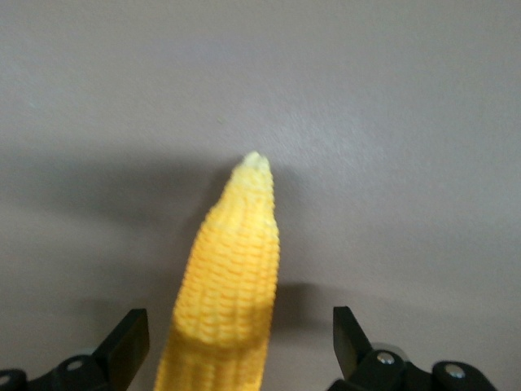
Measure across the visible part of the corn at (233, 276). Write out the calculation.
True span ≈ 4.0 cm
Opposite edges: (186, 267), (275, 285)
Span in the image = √((275 − 186)² + (285 − 267)²) = 91 px
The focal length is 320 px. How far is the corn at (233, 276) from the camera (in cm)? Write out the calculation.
Distance = focal length × true span / span in the image = 320 × 4.0 / 91 = 14.1 cm
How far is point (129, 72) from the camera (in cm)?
15.2
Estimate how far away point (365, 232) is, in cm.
16.7
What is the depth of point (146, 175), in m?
0.158
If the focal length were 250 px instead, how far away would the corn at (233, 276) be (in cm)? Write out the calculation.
Distance = focal length × true span / span in the image = 250 × 4.0 / 91 = 11.0 cm
